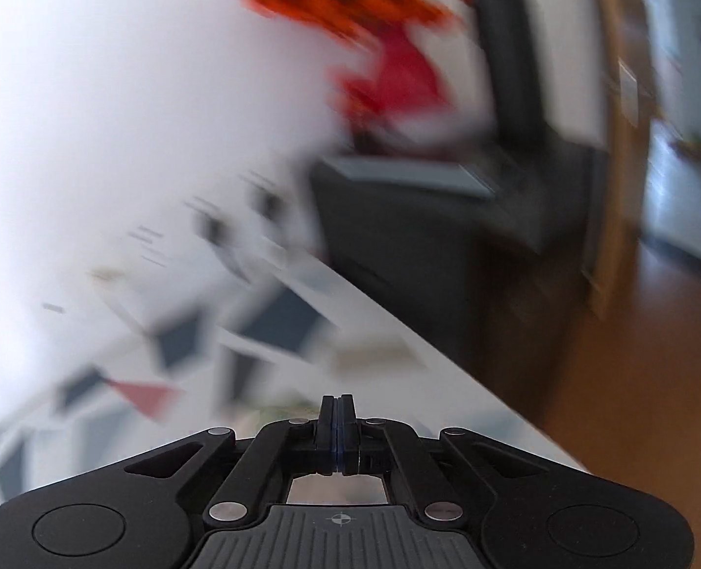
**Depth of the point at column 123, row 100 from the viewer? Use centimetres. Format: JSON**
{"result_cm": 34.7}

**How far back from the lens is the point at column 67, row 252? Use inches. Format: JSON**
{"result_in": 14.6}

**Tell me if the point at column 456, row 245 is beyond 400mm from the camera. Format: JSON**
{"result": false}

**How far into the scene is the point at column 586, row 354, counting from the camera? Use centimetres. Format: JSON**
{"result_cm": 107.0}

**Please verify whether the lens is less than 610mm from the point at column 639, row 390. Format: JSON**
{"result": false}

